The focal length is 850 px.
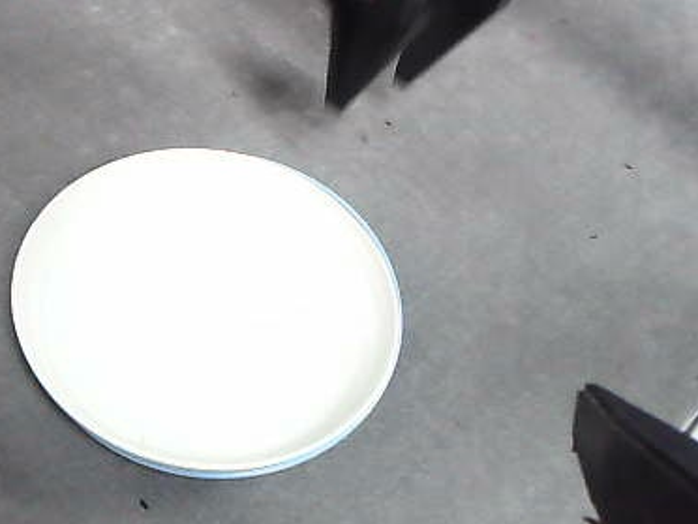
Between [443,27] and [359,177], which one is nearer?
[443,27]

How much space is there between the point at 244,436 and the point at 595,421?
0.336 metres

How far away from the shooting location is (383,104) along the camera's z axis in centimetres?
59.2

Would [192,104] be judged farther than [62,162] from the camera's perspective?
Yes

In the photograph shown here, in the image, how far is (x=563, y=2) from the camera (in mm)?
699

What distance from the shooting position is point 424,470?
44.8 cm

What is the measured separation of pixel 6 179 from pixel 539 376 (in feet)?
1.086

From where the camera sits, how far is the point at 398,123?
584mm

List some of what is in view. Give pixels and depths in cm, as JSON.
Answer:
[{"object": "white plate", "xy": [207, 307], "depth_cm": 47.5}, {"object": "blue plate", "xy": [385, 275], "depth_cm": 49.7}]

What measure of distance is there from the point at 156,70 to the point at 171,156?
91 mm

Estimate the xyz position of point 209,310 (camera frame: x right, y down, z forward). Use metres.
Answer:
(-0.078, 0.027, 0.473)

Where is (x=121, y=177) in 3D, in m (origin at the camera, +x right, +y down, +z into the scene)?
(-0.136, -0.050, 0.498)

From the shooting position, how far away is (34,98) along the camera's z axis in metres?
0.535

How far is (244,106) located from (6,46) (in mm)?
169

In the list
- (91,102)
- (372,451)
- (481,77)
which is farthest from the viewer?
(481,77)

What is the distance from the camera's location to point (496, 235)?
0.544 meters

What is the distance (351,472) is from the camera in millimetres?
439

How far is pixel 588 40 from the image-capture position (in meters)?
0.677
